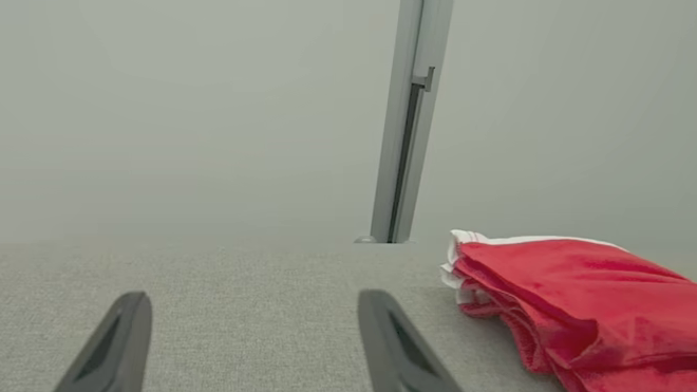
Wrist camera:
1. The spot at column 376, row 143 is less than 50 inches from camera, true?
yes
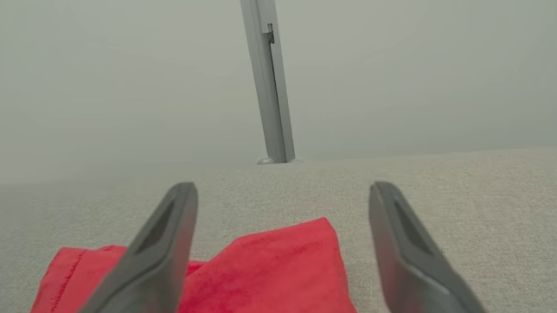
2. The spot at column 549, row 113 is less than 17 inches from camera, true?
no
